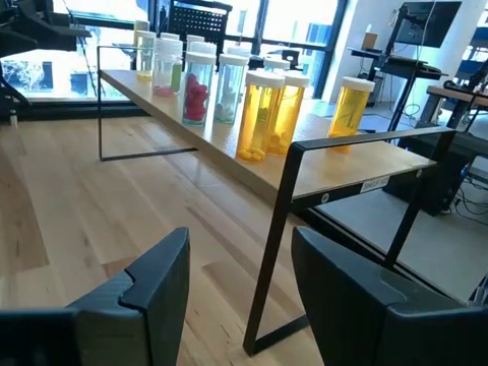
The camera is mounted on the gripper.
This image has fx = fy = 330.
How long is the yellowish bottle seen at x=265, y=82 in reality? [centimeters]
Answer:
Maybe 6cm.
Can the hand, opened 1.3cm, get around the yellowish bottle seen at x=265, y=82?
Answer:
No.
